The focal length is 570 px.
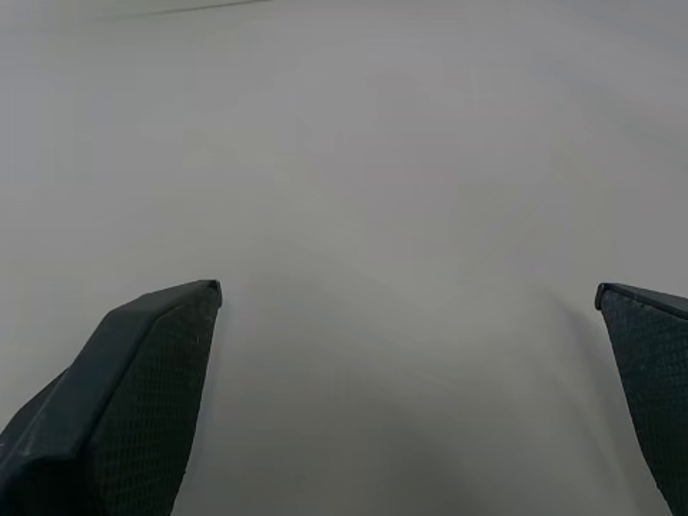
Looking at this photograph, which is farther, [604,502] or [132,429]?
[604,502]

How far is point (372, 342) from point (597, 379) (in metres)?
0.045

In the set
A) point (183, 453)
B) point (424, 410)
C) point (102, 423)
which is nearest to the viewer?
point (102, 423)

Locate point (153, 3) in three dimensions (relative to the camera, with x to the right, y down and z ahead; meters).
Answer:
(-0.078, -0.105, 0.234)

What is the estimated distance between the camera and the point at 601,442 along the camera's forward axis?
100 mm

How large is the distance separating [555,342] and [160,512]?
0.263ft

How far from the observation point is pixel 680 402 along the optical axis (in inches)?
2.93

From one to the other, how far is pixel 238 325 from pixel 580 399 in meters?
0.068

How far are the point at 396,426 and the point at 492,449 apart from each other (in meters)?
0.017

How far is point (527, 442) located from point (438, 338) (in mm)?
26

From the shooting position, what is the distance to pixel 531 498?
9.3cm

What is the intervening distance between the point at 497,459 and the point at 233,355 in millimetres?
52

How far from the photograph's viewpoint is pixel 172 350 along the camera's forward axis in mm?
80

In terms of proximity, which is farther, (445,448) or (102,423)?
(445,448)

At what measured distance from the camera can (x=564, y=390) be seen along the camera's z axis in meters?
0.107

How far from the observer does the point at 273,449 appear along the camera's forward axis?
0.096 meters

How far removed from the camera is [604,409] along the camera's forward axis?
0.105 m

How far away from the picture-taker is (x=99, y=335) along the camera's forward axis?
0.072 m

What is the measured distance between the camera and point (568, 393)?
0.350 ft

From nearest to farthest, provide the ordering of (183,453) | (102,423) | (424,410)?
(102,423), (183,453), (424,410)

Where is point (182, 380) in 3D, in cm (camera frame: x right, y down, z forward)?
(-2.3, 1.8, 8.3)

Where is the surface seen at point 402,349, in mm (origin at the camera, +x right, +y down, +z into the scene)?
(12, 18, 113)

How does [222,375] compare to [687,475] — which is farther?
[222,375]
